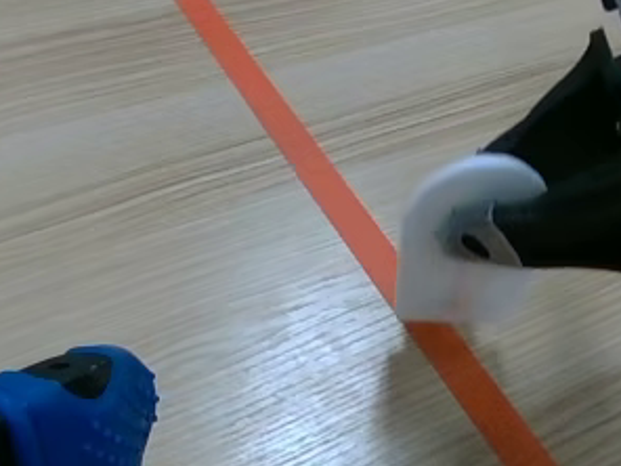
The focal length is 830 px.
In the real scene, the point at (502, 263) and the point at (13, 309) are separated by 20.6 centimetres, point to point.
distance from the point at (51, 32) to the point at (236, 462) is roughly 29.5 centimetres
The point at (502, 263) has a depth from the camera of 31.6 centimetres.
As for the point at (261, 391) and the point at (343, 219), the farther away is the point at (343, 219).
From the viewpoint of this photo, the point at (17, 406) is 9.2 centimetres away.
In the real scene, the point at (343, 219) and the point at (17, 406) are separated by 31.8 centimetres, point to point.
